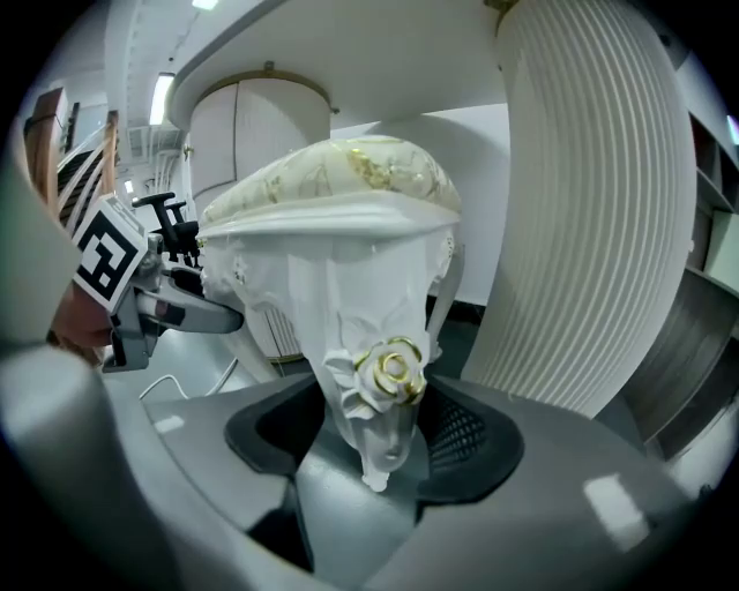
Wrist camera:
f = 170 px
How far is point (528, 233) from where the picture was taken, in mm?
About 163 mm
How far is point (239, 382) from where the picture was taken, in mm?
About 399 mm
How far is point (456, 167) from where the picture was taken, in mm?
About 456 mm
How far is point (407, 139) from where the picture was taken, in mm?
About 484 mm
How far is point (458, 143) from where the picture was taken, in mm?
About 419 mm
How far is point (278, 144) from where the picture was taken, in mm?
About 269 mm
